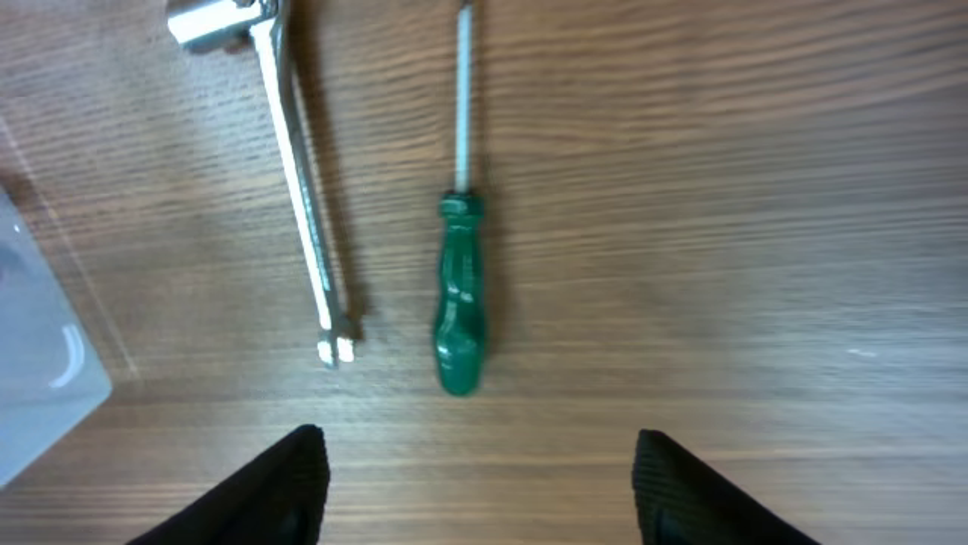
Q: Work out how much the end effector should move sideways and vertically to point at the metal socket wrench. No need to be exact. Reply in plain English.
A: To center the metal socket wrench on the tool axis, the gripper moves 8 centimetres left and 8 centimetres up.
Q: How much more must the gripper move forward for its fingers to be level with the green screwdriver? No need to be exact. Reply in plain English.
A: Looking down the gripper's axis, the fingertips are behind the green screwdriver by 7 centimetres.
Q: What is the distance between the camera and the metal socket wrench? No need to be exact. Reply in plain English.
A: Looking through the camera, the metal socket wrench is about 14 centimetres away.
